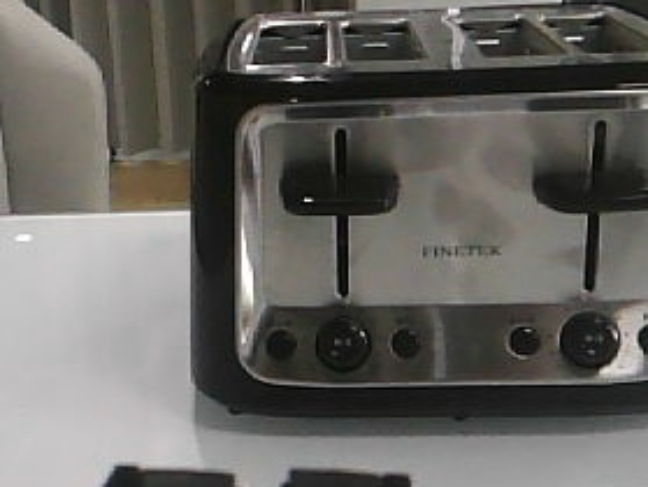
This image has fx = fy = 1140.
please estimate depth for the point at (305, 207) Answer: 51.6cm
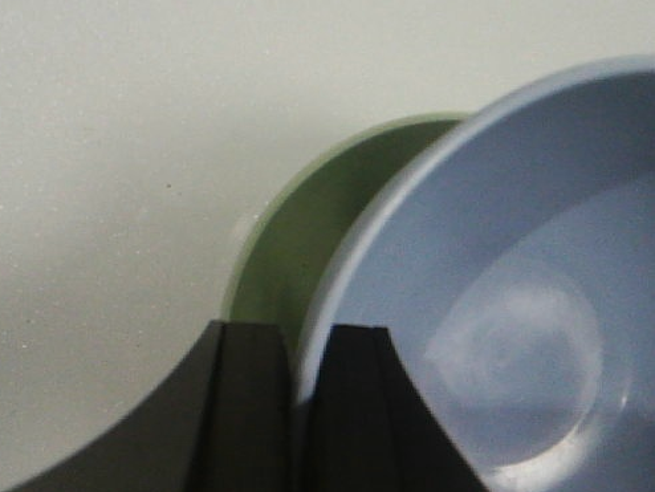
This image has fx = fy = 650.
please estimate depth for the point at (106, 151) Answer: 22.3cm
